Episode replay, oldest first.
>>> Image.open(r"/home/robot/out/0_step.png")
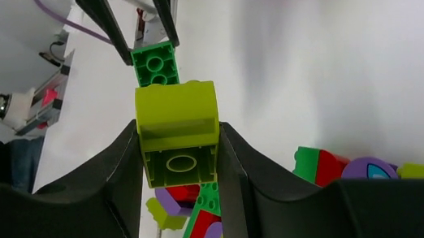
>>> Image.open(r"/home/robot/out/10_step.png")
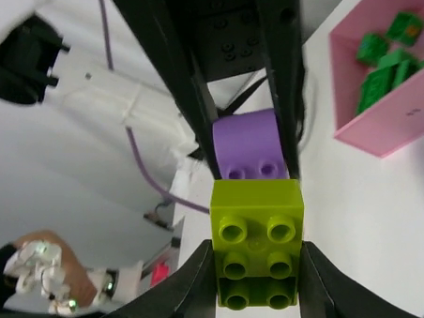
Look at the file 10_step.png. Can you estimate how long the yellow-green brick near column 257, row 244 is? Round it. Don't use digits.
Two inches
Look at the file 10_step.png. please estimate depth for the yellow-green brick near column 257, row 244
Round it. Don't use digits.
Five inches
